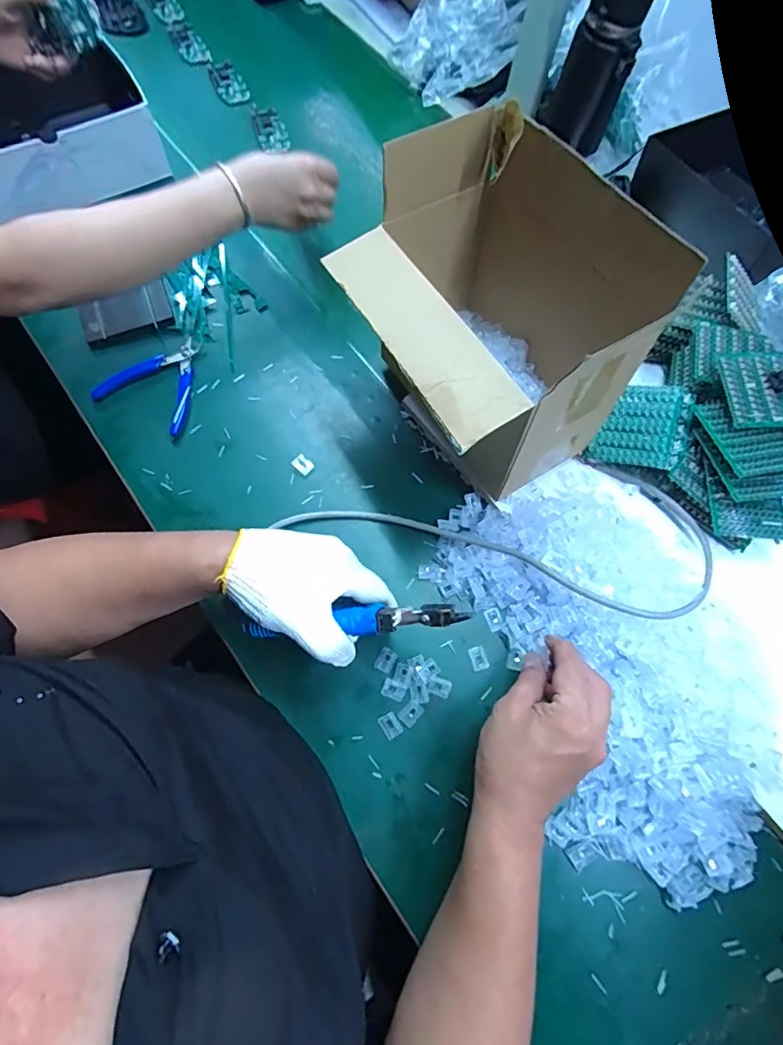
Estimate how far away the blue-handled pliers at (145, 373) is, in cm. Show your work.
Opposite edges: (92, 389), (182, 433)
Actual size across the line of sight ~ 11.2 cm
Size in pixels = sqrt((182 - 92)**2 + (433 - 389)**2) = 100 px
Focal length ~ 500 px
Distance = focal length * actual size / size in pixels = 500 * 11.2 / 100 = 56.0 cm
